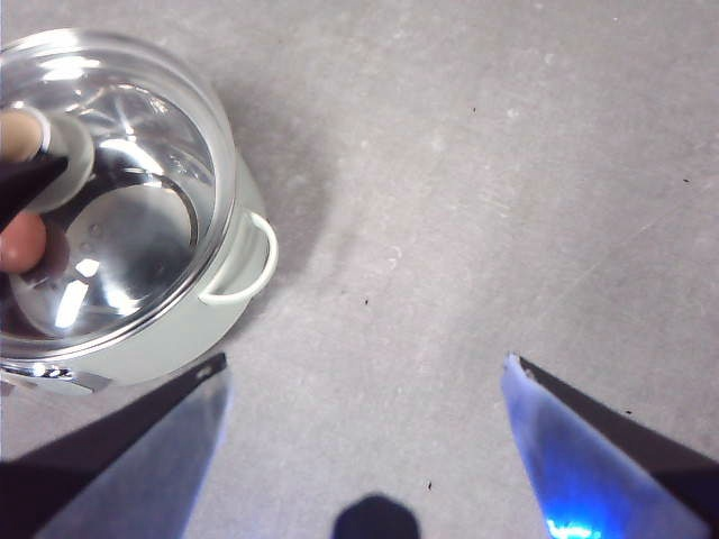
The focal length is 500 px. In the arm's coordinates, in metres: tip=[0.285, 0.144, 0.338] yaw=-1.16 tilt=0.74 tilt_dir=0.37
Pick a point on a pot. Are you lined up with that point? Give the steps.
Pot: at (208, 326)
Where the gripper would land if it went straight down: (347, 434)
Error right in the image ≈ -0.110 m
Error up in the image ≈ 0.074 m
Image right, in the arm's axes = (cos(yaw), sin(yaw)) = (cos(-1.16), sin(-1.16)) = (0.399, -0.917)
Image up, in the arm's axes = (-sin(yaw), cos(yaw)) = (0.917, 0.399)
Move = error right × image right + error up × image up = -0.110 × (0.399, -0.917) + 0.074 × (0.917, 0.399) = (0.024, 0.130) m
New position = tip + move = (0.285, 0.144) + (0.024, 0.130) = (0.309, 0.274) m
Distance to move = √(0.024² + 0.130²) = 0.132 m
Lined up (within 0.02 m)? 0.132 ≥ 0.02, so no
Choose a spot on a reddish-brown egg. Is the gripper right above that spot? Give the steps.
Reddish-brown egg: at (21, 241)
Where the gripper would land if it went straight down: (347, 434)
Error right in the image ≈ -0.259 m
Error up in the image ≈ 0.135 m
Image right, in the arm's axes = (cos(yaw), sin(yaw)) = (cos(-1.16), sin(-1.16)) = (0.399, -0.917)
Image up, in the arm's axes = (-sin(yaw), cos(yaw)) = (0.917, 0.399)
Move = error right × image right + error up × image up = -0.259 × (0.399, -0.917) + 0.135 × (0.917, 0.399) = (0.020, 0.291) m
New position = tip + move = (0.285, 0.144) + (0.020, 0.291) = (0.305, 0.435) m
Distance to move = √(0.020² + 0.291²) = 0.292 m
Lined up (within 0.02 m)? 0.292 ≥ 0.02, so no
